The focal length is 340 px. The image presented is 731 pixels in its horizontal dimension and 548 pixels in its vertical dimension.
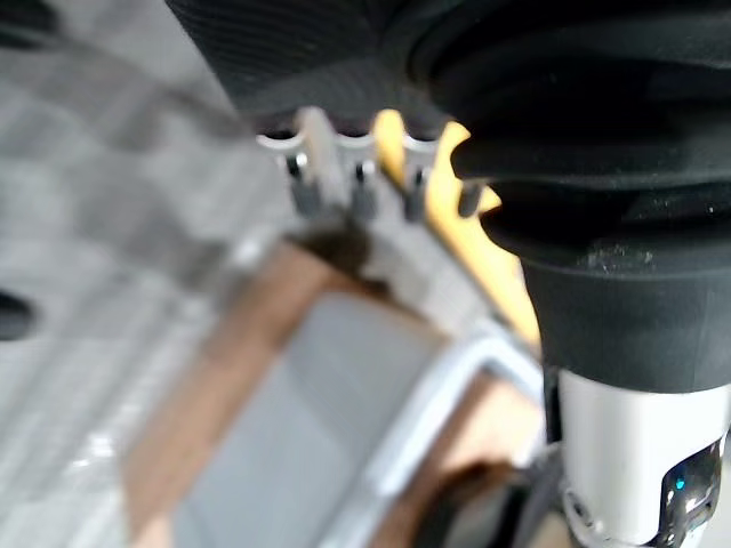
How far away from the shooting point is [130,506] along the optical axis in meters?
0.58

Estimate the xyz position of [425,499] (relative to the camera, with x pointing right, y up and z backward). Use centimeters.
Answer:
(5.1, -22.2, -36.1)

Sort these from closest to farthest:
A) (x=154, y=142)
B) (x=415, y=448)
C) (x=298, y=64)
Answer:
1. (x=298, y=64)
2. (x=415, y=448)
3. (x=154, y=142)

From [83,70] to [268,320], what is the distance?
1.331 ft

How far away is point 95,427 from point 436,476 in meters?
0.57

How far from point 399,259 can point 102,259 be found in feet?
1.99

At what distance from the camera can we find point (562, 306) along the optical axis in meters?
0.07

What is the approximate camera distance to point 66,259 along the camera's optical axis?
1.563 ft

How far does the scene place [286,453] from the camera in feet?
1.45

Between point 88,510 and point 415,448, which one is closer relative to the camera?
point 415,448

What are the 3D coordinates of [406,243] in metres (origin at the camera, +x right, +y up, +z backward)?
(0.078, 0.108, -0.887)

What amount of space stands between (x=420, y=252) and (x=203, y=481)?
683mm

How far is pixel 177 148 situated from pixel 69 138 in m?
0.12

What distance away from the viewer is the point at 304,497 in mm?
392

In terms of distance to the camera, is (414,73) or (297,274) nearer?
(414,73)

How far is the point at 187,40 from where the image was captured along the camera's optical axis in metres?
0.47

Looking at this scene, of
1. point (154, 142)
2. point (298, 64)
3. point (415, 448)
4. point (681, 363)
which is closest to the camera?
point (681, 363)

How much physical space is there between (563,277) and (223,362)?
2.066 ft

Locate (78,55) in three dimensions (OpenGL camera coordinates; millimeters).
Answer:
(-362, 281, -416)

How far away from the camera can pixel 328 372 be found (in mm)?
465

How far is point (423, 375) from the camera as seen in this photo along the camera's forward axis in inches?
14.74

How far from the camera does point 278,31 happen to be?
72 mm

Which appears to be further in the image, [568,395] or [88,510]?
[88,510]
